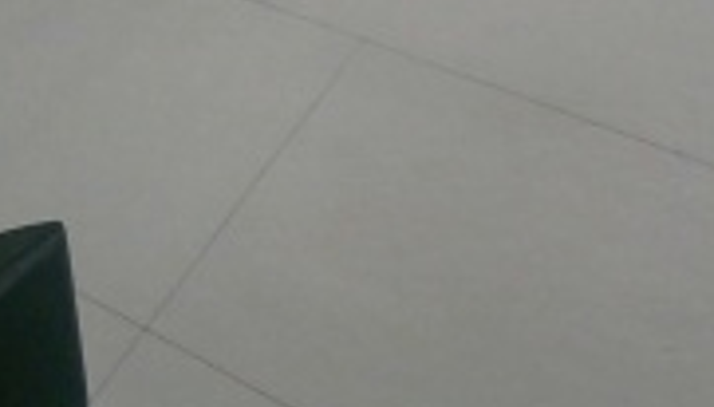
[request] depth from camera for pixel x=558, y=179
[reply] The z-distance from the camera to pixel x=558, y=179 is 195 millimetres.
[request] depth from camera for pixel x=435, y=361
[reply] The z-distance from the camera to pixel x=435, y=361 is 176 millimetres.
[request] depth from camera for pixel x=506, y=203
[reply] The z-distance from the camera to pixel x=506, y=203 is 194 millimetres.
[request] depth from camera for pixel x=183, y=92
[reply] The z-distance from the camera to pixel x=183, y=92 is 224 millimetres.
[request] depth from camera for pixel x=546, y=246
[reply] The z-distance from the camera to pixel x=546, y=246 is 187 millimetres.
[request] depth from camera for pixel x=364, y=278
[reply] The z-distance from the camera to pixel x=364, y=278 is 189 millimetres.
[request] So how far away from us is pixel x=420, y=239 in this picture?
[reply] The picture puts pixel x=420, y=239 at a depth of 192 millimetres.
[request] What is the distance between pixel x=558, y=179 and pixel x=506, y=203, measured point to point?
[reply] Pixel x=558, y=179 and pixel x=506, y=203 sit about 13 millimetres from each other.
